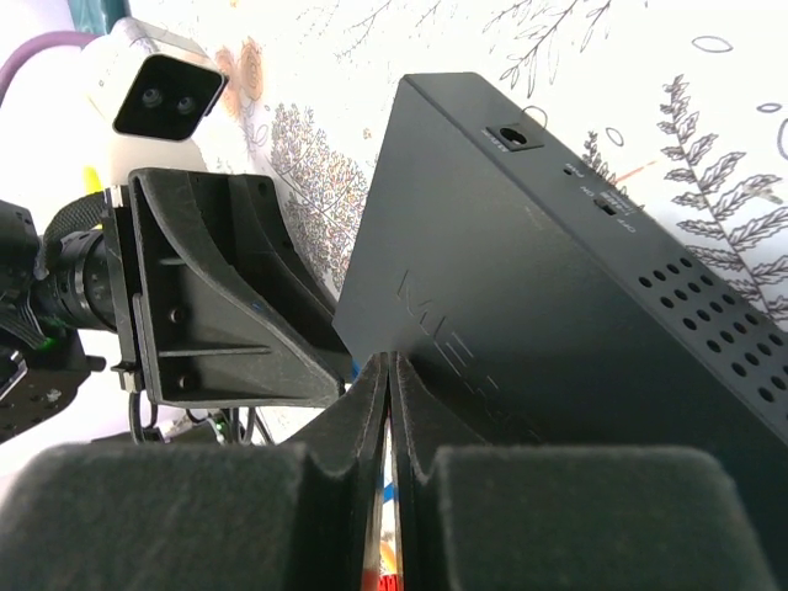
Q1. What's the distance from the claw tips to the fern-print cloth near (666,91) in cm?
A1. 10

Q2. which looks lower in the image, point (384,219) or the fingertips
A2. the fingertips

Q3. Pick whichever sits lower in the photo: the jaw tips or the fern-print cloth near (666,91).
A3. the jaw tips

